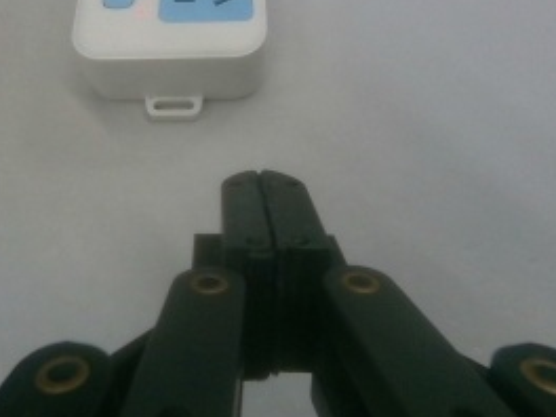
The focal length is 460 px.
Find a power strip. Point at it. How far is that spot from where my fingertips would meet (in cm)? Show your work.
Where the fingertips would meet: at (254, 203), depth: about 11.2 cm
Power strip: at (171, 3), depth: about 16.8 cm
Forward = object depth - fingertip depth = 16.8 - 11.2 = 5.6 cm
Right of the fingertips: about -2.6 cm
Down from the fingertips: about -7.0 cm
Distance = sqrt(forward^2 + right^2 + down^2) = sqrt(5.6^2 + (-2.6)^2 + (-7.0)^2) = 9.3 cm
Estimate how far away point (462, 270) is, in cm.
15.6
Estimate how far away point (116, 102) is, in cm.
18.5
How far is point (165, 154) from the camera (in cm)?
17.6
